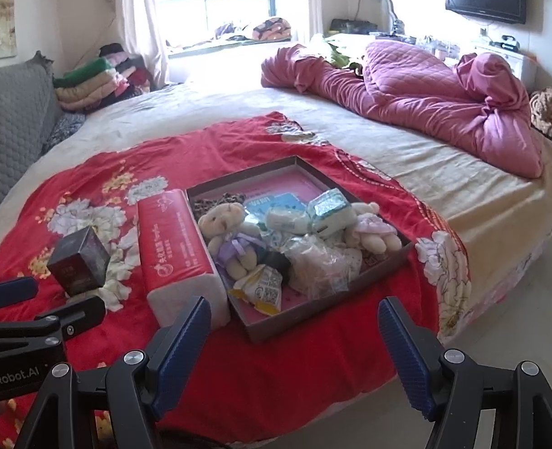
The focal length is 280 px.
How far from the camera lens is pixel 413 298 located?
0.974ft

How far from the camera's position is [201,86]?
152.1 cm

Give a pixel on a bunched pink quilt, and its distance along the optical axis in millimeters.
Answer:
[439,106], 651 millimeters

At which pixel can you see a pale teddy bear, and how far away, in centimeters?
(230,235), 32.7 centimeters

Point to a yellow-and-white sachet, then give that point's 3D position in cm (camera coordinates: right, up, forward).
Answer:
(264, 290), at (-1.3, -7.0, 29.5)

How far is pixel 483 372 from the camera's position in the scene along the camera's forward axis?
0.061 metres

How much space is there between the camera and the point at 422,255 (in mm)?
334

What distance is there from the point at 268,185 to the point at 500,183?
0.509 metres

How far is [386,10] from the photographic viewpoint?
105.70 inches

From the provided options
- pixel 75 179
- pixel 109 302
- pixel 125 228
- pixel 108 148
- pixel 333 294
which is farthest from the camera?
pixel 108 148

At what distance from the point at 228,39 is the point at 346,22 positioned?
141.9cm

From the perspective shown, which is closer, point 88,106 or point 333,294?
point 333,294

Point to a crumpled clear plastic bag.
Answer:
(325, 265)

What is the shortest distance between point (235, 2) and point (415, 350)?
4.079 m

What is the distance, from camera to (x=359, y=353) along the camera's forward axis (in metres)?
0.271

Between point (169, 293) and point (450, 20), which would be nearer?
point (169, 293)

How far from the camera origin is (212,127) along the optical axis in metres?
0.792

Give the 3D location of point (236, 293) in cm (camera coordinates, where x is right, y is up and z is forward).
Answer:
(-4.5, -7.7, 30.5)

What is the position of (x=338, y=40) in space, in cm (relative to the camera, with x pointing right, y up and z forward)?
(33.6, 105.0, 132.1)

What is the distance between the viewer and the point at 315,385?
10.11 inches

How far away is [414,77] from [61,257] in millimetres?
1030
